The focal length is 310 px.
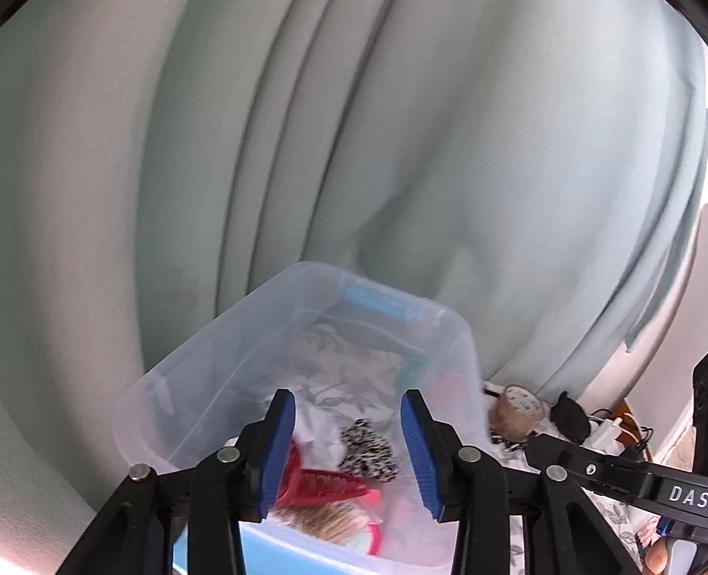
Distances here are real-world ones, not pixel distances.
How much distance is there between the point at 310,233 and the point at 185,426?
301mm

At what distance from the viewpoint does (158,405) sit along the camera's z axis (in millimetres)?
143

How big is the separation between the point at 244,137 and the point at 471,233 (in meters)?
0.30

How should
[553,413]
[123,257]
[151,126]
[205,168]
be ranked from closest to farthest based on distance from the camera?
[151,126]
[123,257]
[205,168]
[553,413]

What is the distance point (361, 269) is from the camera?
1.499 feet

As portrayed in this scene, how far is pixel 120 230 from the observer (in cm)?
16.8

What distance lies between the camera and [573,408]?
421 millimetres

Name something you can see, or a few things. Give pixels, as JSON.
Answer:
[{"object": "black-and-white speckled scrunchie", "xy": [370, 451]}, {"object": "bristled brush", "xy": [332, 523]}, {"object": "clear plastic storage bin", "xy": [209, 355]}]

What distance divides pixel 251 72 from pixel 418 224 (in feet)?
0.93

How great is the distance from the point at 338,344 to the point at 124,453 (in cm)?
27.6

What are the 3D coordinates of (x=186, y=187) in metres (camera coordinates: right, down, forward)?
(-0.126, -0.079, 0.197)

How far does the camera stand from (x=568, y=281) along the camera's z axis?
36.8 centimetres

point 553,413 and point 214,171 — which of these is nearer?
point 214,171

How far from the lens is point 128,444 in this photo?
0.11 meters

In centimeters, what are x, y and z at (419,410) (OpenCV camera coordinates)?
(2.3, 4.2, 9.7)

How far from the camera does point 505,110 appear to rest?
304mm

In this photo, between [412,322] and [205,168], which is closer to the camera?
[205,168]

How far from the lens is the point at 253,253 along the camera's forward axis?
1.130ft
